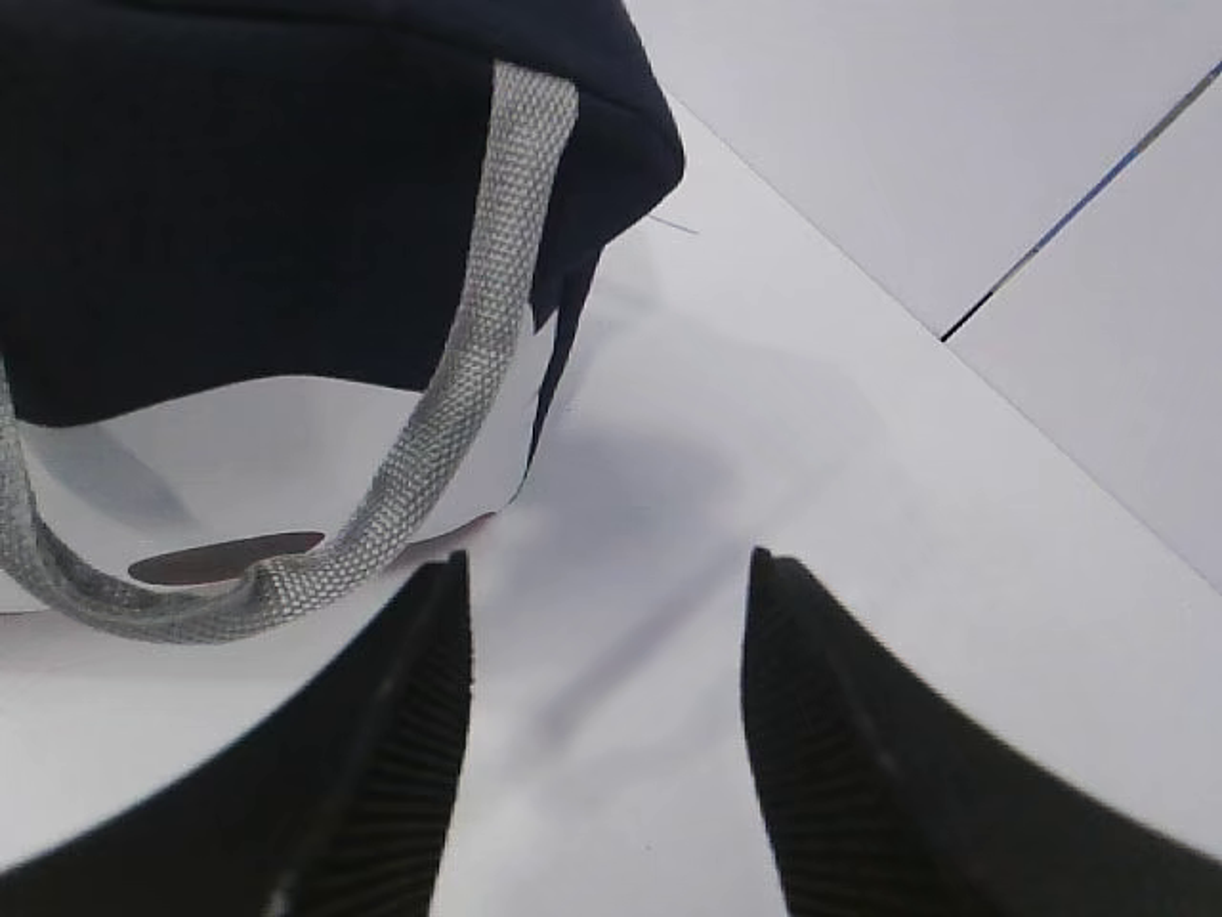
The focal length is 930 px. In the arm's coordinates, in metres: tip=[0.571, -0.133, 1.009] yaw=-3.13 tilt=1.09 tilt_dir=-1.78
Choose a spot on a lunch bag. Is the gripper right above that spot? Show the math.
Lunch bag: pixel (247, 191)
Where the gripper would land: (312, 898)
Offset right in the image ≈ -0.059 m
Offset up in the image ≈ 0.102 m
Image right, in the arm's axes = (cos(yaw), sin(yaw)) = (cos(-3.13), sin(-3.13)) = (-1.000, -0.012)
Image up, in the arm's axes = (-sin(yaw), cos(yaw)) = (0.012, -1.000)
Move = offset right · image right + offset up · image up = -0.059 · (-1.000, -0.012) + 0.102 · (0.012, -1.000) = (0.060, -0.101) m
Target = tip + move = (0.571, -0.133) + (0.060, -0.101) = (0.631, -0.234) m
Distance to move = √(0.060² + (-0.101)²) = 0.117 m
Lined up (within 0.02 m)? 0.117 ≥ 0.02, so no
